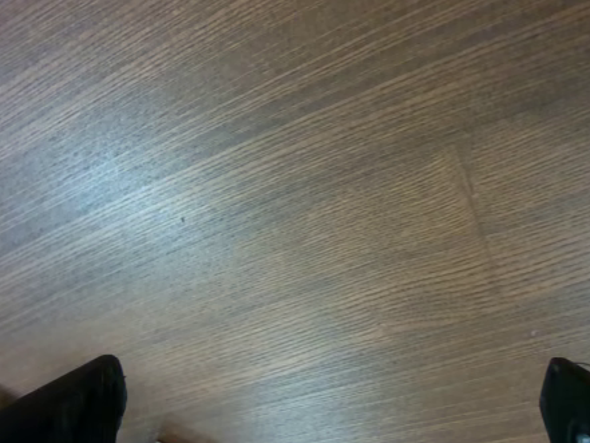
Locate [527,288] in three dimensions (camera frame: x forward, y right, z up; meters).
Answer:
(0.243, 0.137, -0.039)

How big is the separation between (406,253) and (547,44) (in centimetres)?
13.3

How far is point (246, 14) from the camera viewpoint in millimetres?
237

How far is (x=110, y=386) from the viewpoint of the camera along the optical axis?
3.66 inches

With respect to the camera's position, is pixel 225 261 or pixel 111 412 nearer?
pixel 111 412

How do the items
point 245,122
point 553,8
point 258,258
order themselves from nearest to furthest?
point 553,8 < point 245,122 < point 258,258

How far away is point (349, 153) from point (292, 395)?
0.565ft

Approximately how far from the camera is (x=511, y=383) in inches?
10.32

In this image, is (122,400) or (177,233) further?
(177,233)

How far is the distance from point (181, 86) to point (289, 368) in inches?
7.58

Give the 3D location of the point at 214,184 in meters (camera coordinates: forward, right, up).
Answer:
(0.270, -0.048, 0.023)

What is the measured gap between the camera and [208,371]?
1.023 ft

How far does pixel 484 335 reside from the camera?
25.7 cm

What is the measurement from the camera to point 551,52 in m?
0.21

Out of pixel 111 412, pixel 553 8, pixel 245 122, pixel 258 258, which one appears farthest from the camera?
pixel 258 258

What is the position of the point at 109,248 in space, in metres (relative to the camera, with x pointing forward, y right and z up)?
(0.301, -0.123, -0.018)

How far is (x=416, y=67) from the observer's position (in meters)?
0.22

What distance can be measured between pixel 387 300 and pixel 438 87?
12.8 centimetres

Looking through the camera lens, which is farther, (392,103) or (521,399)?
(521,399)

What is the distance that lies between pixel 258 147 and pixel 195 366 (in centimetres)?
16.3

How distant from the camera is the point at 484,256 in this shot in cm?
24.3

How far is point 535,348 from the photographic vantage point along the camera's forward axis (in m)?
0.25

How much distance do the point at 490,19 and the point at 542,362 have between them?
0.20 m
